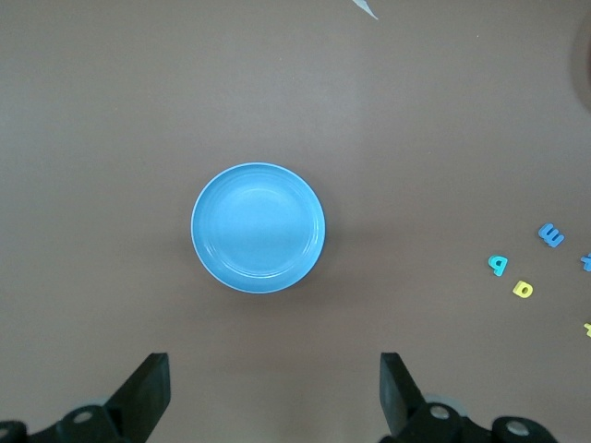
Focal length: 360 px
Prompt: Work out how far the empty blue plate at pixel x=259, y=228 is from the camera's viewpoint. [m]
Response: 0.547

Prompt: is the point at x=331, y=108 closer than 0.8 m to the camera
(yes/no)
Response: yes

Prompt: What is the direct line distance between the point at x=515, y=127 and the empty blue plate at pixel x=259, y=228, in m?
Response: 0.416

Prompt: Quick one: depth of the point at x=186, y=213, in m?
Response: 0.545

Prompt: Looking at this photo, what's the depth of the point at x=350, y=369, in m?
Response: 0.599

